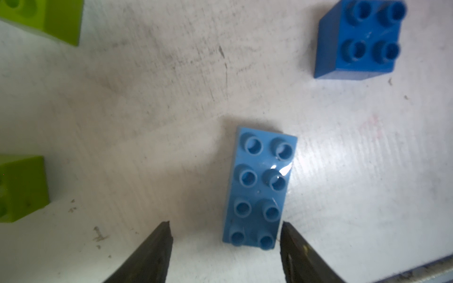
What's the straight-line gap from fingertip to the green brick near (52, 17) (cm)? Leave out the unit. 13.8
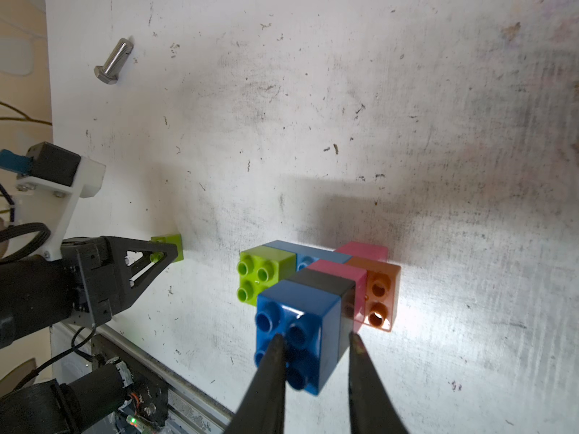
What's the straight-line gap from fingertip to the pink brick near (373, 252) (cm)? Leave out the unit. 9.9
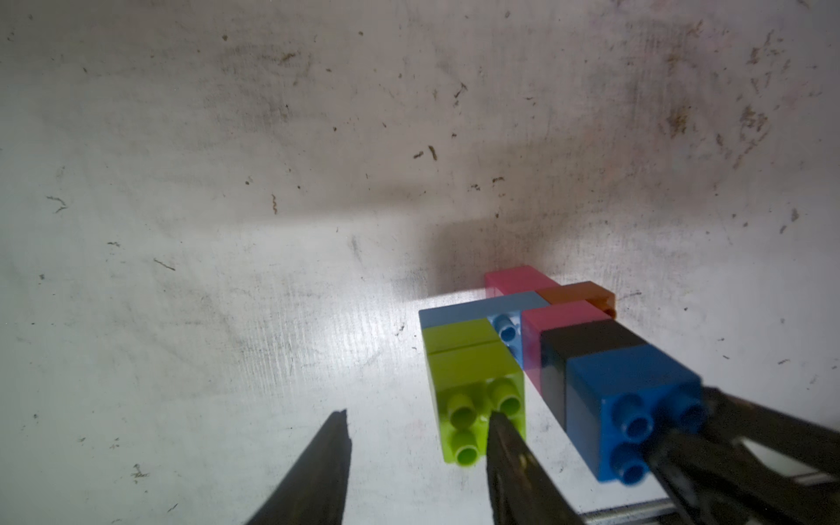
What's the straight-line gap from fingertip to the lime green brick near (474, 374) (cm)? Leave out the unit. 2.6
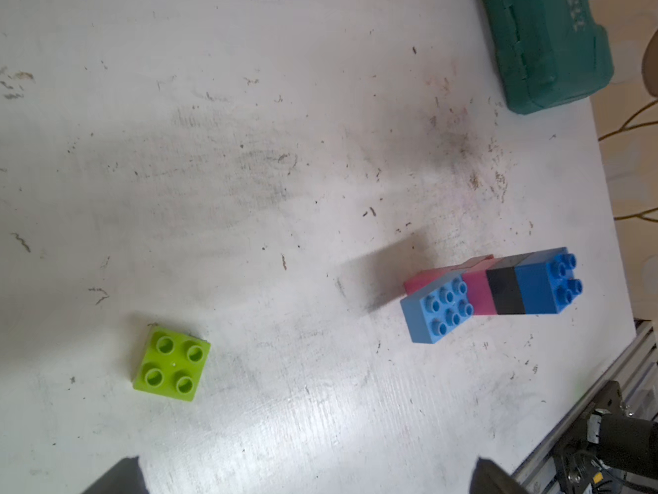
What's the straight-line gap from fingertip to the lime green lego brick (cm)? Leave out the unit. 11.2
